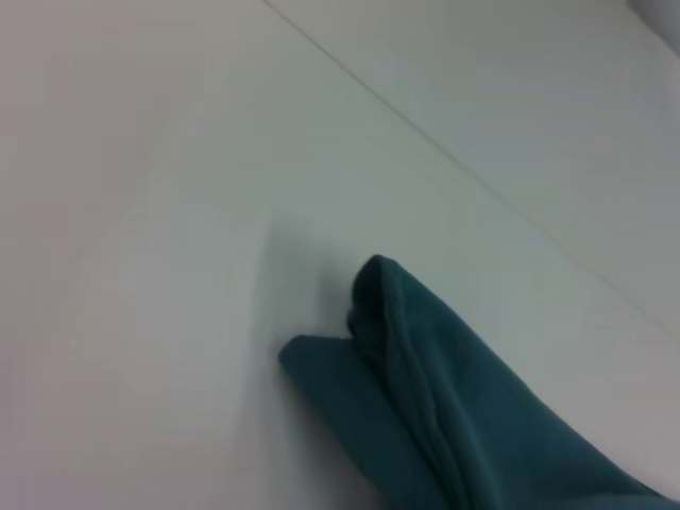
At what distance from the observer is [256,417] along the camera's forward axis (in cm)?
21.6

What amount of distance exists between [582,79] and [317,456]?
0.477 m

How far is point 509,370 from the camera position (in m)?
0.303

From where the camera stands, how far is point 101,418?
0.186 meters

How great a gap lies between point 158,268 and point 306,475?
8.6cm

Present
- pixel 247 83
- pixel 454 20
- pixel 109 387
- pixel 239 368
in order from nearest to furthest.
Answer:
1. pixel 109 387
2. pixel 239 368
3. pixel 247 83
4. pixel 454 20

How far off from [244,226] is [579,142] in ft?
1.131

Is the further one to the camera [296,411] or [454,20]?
[454,20]

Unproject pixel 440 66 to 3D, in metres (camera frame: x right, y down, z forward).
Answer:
(0.069, -0.126, 0.423)

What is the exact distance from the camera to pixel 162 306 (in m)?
0.214

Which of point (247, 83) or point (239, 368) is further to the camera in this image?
point (247, 83)

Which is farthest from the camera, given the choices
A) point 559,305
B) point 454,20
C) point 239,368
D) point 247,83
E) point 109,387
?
point 454,20

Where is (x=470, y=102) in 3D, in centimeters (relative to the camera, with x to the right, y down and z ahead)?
(8.9, -10.3, 42.5)

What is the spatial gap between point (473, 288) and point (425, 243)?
0.034m

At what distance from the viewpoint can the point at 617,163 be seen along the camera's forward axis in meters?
0.529

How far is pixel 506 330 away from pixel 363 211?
95 millimetres

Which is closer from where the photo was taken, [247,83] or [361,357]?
[361,357]

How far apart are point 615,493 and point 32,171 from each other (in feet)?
0.907

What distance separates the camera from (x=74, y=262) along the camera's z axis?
7.99 inches

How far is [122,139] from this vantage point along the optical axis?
0.237 m

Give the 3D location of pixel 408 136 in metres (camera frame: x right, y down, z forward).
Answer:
(0.042, -0.069, 0.359)

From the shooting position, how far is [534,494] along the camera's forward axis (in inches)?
10.85

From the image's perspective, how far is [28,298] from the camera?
7.45 inches
